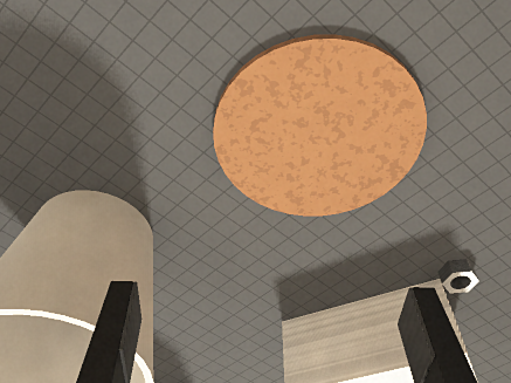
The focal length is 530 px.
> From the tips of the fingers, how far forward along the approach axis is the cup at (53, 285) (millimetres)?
47 mm
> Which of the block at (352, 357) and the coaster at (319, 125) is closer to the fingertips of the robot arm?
the coaster
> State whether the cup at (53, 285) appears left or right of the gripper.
left
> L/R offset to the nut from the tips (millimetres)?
109 mm to the right
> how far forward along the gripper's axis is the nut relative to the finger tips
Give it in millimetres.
108 mm
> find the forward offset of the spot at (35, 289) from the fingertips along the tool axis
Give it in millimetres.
44 mm
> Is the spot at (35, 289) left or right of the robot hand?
left
